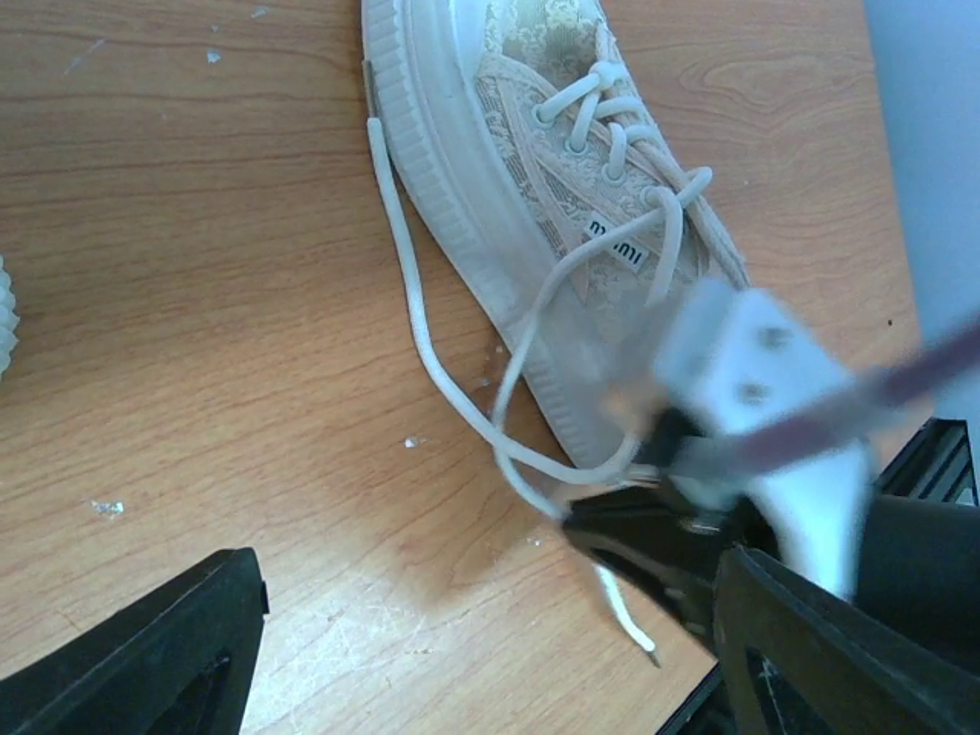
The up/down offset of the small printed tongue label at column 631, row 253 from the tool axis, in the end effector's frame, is 2 centimetres up.
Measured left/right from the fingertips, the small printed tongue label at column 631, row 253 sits 5 centimetres to the right.
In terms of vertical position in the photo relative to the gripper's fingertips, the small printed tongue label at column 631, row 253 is further up.
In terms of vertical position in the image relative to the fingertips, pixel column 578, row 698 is further down.
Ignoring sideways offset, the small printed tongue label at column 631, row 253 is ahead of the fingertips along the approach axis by 13 centimetres.
